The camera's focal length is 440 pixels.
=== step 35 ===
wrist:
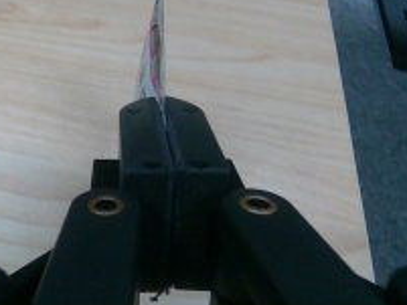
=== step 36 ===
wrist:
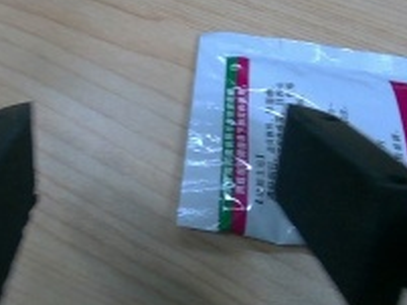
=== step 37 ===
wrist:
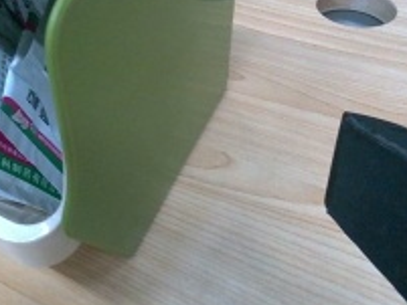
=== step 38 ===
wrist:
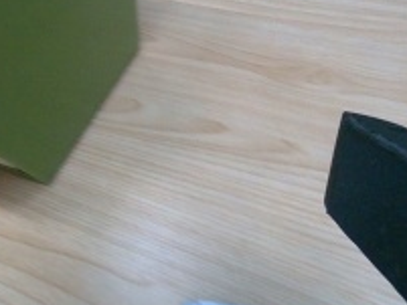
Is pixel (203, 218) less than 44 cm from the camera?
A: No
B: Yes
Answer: B
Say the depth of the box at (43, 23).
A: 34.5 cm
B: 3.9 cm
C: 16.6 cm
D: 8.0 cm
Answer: C
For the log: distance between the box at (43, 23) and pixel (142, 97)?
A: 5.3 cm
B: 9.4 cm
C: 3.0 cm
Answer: B
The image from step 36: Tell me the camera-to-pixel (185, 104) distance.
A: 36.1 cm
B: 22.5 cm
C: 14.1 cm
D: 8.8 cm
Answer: C
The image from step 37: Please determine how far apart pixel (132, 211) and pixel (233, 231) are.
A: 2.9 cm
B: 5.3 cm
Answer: B
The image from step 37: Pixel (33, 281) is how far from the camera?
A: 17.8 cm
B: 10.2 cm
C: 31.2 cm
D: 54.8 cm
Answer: A
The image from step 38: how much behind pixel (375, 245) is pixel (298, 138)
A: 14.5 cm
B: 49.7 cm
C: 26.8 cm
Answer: A
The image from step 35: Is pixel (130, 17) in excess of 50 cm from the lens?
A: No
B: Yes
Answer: A
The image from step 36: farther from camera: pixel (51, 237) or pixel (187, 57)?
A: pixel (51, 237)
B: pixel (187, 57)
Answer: B
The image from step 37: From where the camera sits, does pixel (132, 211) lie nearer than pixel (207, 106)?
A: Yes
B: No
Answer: A
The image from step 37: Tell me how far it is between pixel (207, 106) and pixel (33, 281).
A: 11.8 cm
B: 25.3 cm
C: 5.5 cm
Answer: A
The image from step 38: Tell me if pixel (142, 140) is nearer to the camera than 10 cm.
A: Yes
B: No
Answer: B
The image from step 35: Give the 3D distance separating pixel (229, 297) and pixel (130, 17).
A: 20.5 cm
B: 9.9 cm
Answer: A
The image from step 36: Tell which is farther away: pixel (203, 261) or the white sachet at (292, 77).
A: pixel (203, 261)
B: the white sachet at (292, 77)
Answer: B
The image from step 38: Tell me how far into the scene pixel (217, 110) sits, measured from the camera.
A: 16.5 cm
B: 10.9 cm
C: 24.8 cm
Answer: C
